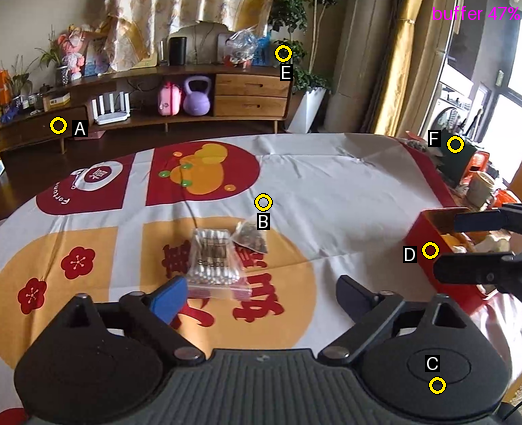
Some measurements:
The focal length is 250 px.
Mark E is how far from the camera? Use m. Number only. 1.513
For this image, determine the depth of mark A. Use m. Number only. 1.158
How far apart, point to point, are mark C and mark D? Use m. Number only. 0.348
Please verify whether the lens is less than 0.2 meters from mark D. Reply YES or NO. NO
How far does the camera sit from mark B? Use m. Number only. 0.399
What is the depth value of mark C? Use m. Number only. 0.035
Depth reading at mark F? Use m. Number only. 0.532
